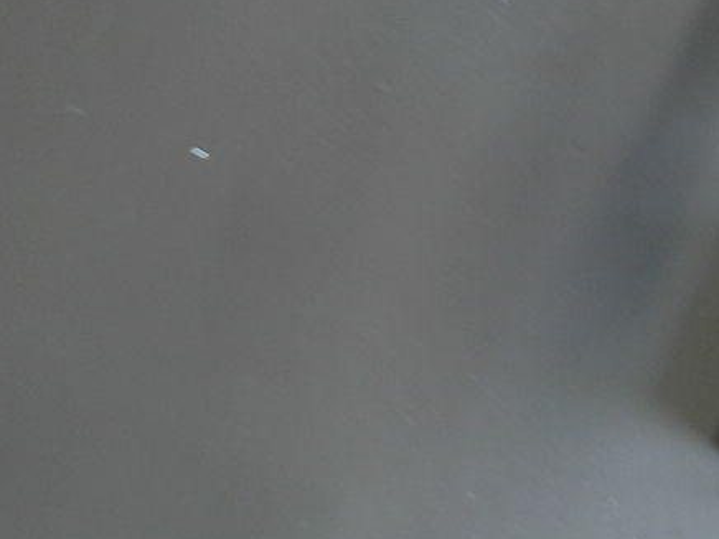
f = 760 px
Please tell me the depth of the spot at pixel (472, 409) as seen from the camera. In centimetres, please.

28.0

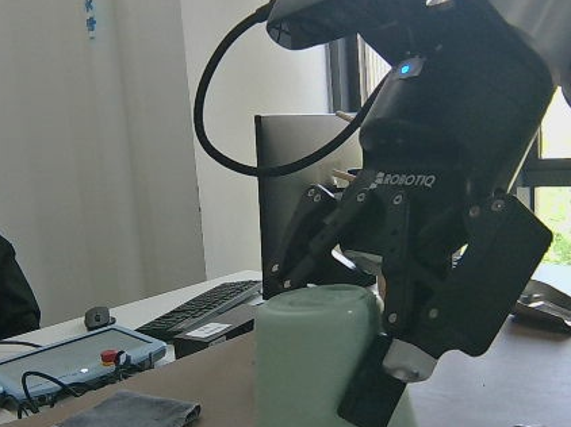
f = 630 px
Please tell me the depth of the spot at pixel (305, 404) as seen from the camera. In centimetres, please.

25.6

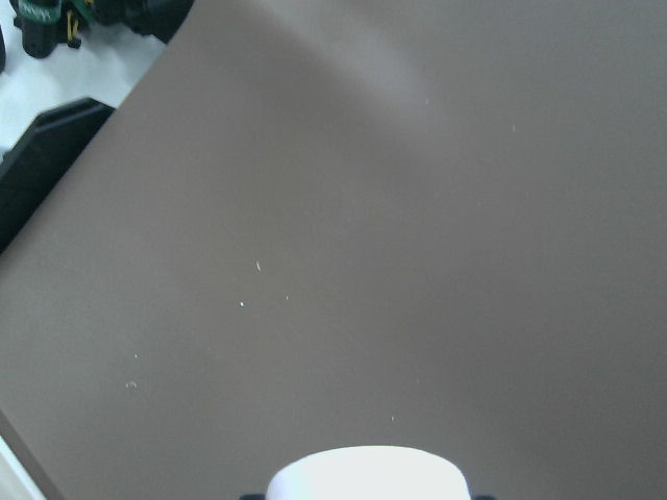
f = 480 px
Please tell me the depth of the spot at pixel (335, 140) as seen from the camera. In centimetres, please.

39.4

